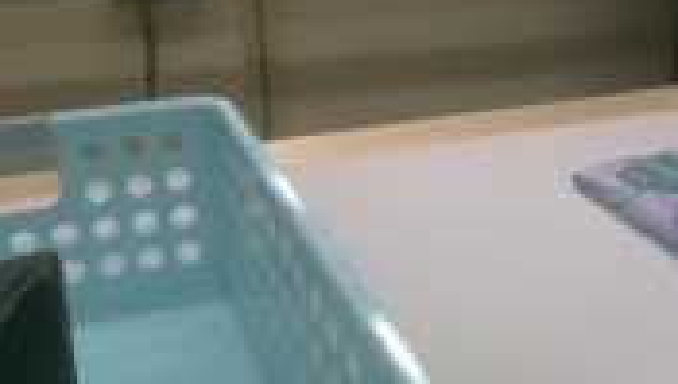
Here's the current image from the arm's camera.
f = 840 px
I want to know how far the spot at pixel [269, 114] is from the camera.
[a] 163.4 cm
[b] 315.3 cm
a

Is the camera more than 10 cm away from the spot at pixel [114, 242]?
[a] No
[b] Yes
b

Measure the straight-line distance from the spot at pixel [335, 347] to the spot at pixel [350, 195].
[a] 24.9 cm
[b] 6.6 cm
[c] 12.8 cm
a

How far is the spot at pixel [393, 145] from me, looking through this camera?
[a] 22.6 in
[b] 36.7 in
a

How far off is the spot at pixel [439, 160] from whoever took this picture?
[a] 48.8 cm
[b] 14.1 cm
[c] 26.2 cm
a

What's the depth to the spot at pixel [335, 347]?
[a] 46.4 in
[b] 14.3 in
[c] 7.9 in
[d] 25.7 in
c

